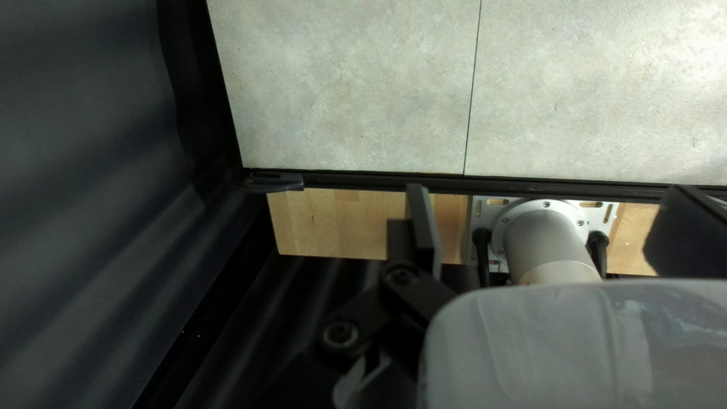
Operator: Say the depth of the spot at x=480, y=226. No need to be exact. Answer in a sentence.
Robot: Measured from the camera, the spot at x=480, y=226 is 56 centimetres away.
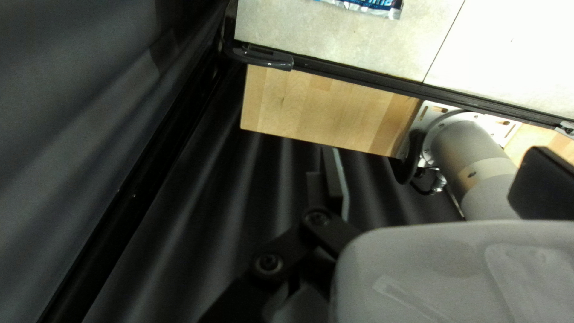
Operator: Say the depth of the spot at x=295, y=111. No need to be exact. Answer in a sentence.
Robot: Measured from the camera, the spot at x=295, y=111 is 56 centimetres away.
